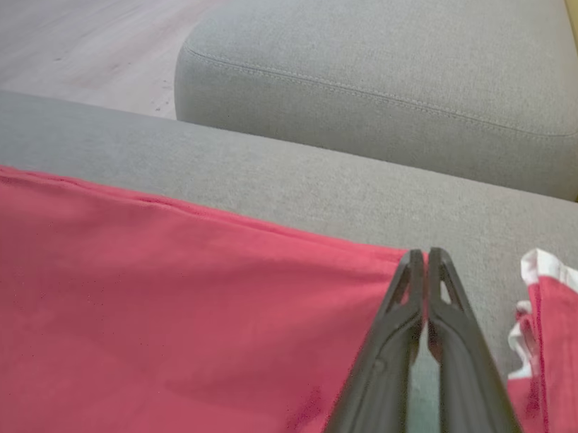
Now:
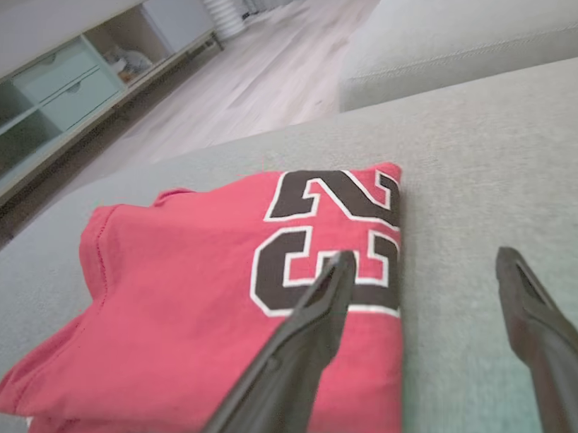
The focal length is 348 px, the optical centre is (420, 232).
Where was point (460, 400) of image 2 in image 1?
out of view
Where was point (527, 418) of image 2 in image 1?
out of view
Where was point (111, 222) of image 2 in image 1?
out of view
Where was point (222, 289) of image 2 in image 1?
out of view
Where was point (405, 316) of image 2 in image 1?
out of view
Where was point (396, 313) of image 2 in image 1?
out of view
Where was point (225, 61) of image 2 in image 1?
out of view
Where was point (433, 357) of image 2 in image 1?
out of view
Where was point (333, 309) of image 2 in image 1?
on the gripper
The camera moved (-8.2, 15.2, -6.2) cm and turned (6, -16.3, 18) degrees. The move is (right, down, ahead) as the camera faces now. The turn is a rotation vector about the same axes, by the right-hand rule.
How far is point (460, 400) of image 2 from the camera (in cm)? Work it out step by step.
Match in image 1: out of view, so can't triangulate
Depth ≈ 14.0 cm
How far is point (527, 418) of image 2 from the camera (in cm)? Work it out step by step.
Match in image 1: out of view, so can't triangulate
Depth ≈ 13.0 cm
